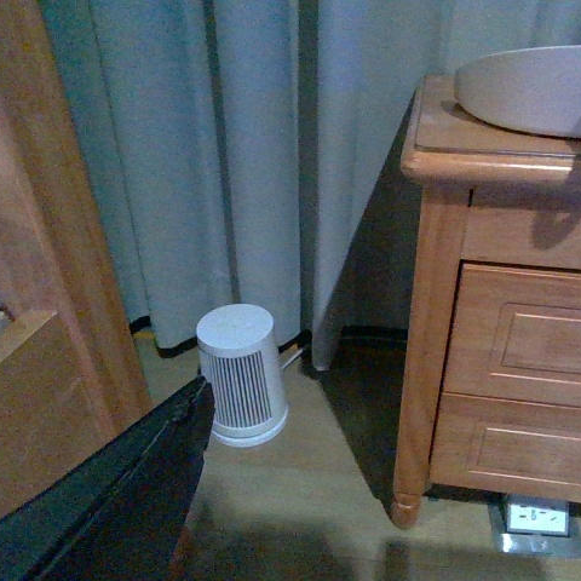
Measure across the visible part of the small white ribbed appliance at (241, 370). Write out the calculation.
True size ≈ 22.4 cm
Opposite edges: (230, 305), (254, 444)
Size in pixels = sqrt((254 - 230)^2 + (444 - 305)^2) = 141 px
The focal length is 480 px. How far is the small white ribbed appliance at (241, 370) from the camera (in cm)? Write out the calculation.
Depth = focal length * true size / size in pixels = 480 * 22.4 / 141 = 76.3 cm
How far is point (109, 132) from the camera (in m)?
0.682
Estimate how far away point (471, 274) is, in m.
0.395
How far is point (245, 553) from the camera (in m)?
0.614
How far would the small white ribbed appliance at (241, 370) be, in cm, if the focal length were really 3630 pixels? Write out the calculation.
Depth = focal length * true size / size in pixels = 3630 * 22.4 / 141 = 576.7 cm
